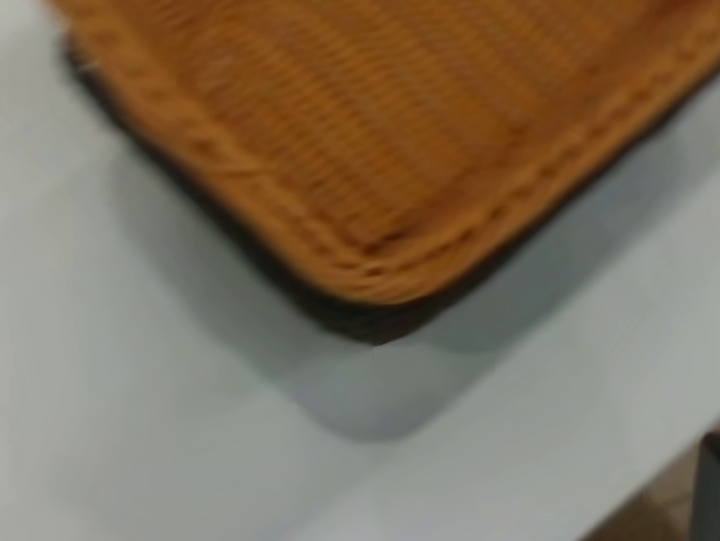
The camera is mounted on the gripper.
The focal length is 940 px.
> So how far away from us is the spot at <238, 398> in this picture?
Around 37.7 cm.
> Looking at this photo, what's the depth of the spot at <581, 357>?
Around 38.7 cm.
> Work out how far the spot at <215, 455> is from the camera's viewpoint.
Around 36.9 cm.
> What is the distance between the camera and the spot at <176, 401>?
Around 37.6 cm.
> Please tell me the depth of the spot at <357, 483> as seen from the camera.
Around 36.4 cm.
